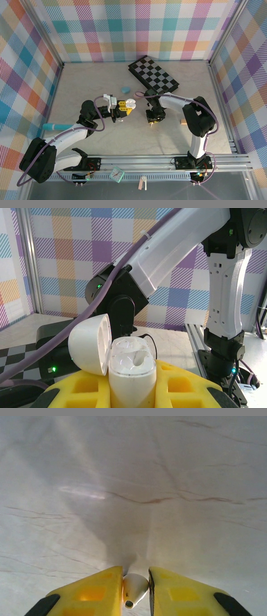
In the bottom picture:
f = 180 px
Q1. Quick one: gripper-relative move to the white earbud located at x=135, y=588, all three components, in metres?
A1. 0.000 m to the left / 0.001 m down / 0.007 m back

